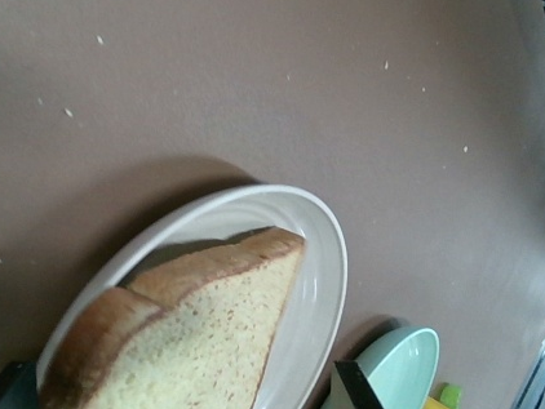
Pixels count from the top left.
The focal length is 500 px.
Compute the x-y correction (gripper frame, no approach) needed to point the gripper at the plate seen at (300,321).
To line the gripper up with the plate seen at (300,321) in its own frame, it should move 6 cm to the right and 3 cm down.
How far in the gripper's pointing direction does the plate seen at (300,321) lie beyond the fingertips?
Only counting the approach direction, the plate seen at (300,321) is forward of the fingertip plane by 13 cm.
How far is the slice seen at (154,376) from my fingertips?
Distance from the claw tips to the slice seen at (154,376) is estimated at 2 cm.
